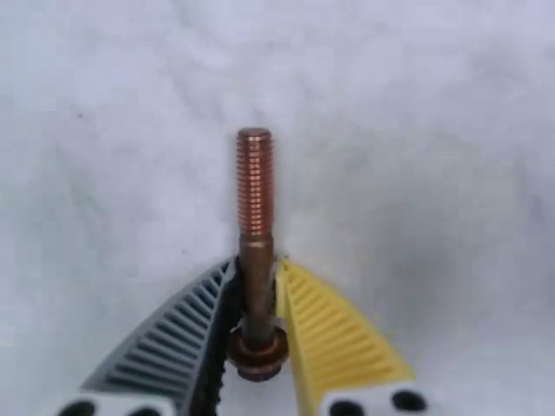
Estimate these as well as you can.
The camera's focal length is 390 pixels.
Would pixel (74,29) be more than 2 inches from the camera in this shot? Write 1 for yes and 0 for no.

1

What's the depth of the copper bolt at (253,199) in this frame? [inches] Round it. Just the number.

5

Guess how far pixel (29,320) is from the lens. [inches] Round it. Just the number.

5

